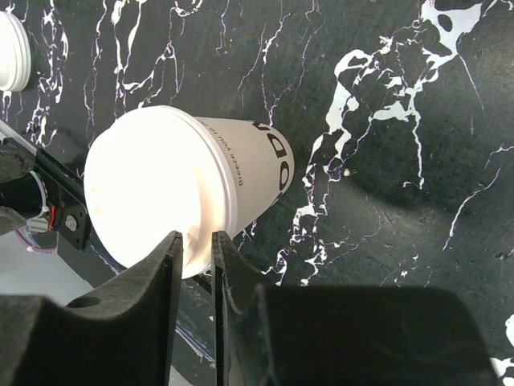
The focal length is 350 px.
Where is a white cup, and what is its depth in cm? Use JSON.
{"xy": [187, 174], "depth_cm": 15.4}
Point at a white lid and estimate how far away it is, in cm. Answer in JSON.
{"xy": [153, 189], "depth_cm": 16.6}
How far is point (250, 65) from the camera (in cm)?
24.9
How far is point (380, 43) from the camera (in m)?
0.199
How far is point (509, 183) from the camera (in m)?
0.179
